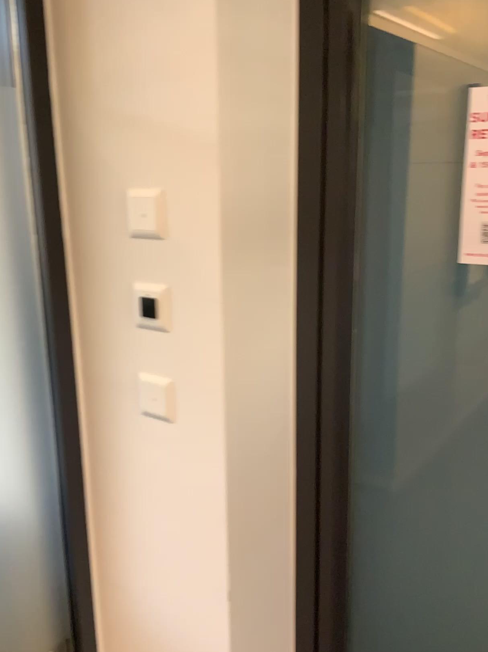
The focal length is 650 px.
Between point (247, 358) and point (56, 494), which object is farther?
point (56, 494)

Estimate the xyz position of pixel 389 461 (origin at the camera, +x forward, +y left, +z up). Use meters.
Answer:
(3.31, -0.74, -0.69)

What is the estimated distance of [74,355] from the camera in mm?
1420

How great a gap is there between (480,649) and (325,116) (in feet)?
6.24

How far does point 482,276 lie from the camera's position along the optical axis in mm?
3853

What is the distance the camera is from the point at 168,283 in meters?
1.20

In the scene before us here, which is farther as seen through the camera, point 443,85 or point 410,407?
point 410,407

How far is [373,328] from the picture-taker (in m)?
2.94

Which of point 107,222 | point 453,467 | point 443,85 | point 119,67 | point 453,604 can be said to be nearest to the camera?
point 119,67

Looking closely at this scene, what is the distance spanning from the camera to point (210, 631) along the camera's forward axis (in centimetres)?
136

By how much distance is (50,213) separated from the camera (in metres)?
1.32

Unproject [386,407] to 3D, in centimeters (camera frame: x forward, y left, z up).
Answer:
(320, -70, -40)

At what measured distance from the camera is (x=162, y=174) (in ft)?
3.84

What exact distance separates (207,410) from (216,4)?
0.69m

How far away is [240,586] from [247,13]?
1.09 meters

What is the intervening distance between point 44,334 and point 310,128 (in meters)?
0.69

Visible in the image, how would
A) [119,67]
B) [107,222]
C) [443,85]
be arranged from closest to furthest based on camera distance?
1. [119,67]
2. [107,222]
3. [443,85]

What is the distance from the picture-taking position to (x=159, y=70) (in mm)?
1133

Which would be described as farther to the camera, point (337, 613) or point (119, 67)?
point (337, 613)

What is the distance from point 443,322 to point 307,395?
7.81 feet

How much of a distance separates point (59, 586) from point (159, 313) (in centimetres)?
75

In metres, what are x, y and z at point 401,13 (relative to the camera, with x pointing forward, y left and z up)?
(2.68, -0.64, 1.28)

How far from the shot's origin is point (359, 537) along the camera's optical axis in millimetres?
2880
